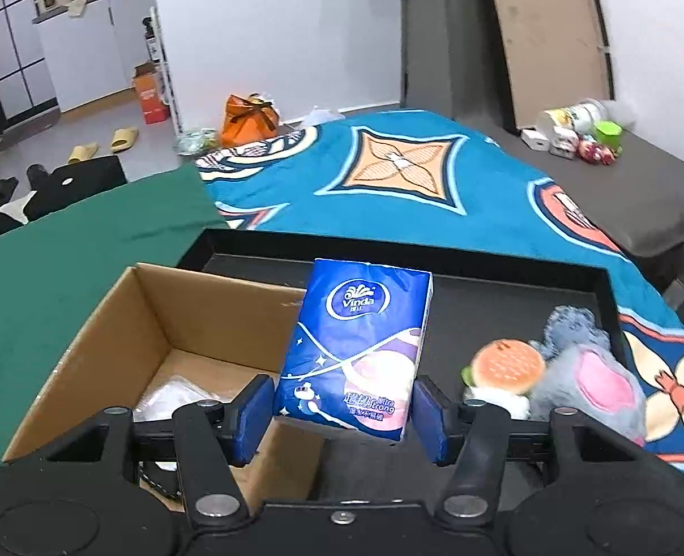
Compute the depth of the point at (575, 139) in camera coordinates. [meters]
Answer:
Its depth is about 0.597 m.
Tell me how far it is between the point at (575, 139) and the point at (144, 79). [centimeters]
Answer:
Roughly 189.9 cm.
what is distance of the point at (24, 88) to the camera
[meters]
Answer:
Depth: 2.164 m.
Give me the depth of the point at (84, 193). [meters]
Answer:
It's about 1.019 m away.
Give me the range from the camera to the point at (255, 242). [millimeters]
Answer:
It's roughly 418 mm from the lens.
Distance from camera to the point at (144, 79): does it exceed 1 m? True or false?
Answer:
True
